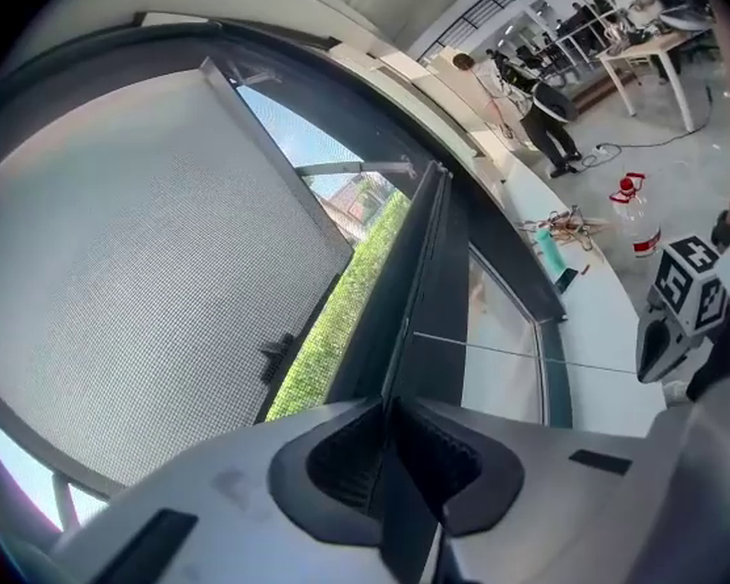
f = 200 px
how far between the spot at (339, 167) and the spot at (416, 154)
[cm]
19.3 cm
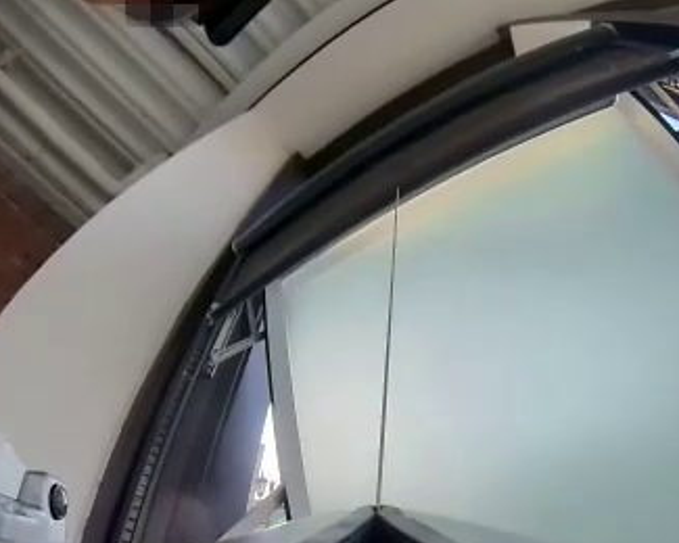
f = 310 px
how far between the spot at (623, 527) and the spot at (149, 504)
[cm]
58.8 cm
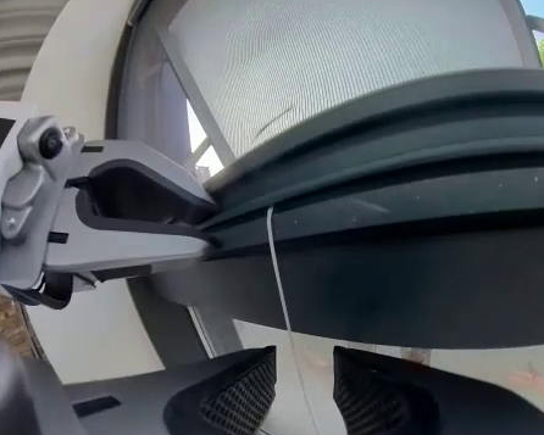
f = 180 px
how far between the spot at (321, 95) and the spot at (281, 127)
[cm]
12.6 cm
